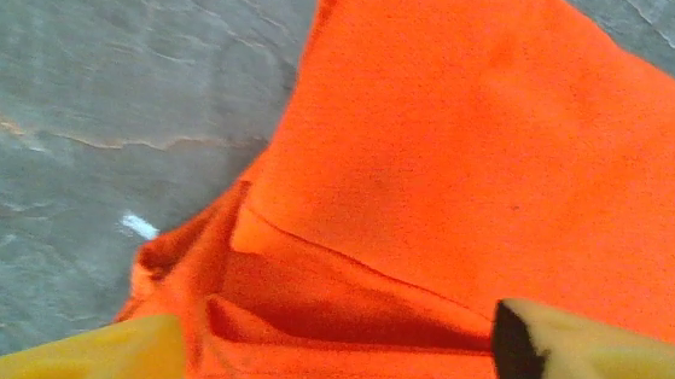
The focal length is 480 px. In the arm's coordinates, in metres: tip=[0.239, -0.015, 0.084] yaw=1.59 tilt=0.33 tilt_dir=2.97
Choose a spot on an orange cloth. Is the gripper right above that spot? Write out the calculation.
Orange cloth: at (471, 153)
Spot straight below the gripper: (325, 238)
Gap right in the picture ≈ 0.048 m
Gap up in the picture ≈ 0.024 m
Picture right, in the arm's axes = (cos(yaw), sin(yaw)) = (cos(1.59), sin(1.59)) = (-0.019, 1.000)
Picture up, in the arm's axes = (-sin(yaw), cos(yaw)) = (-1.000, -0.019)
Move = gap right · picture right + gap up · picture up = 0.048 · (-0.019, 1.000) + 0.024 · (-1.000, -0.019) = (-0.025, 0.048) m
Target = tip + move = (0.239, -0.015) + (-0.025, 0.048) = (0.214, 0.033) m
Length of the move = √((-0.025)² + 0.048²) = 0.054 m
Lined up (within 0.02 m)? 0.054 ≥ 0.02, so no
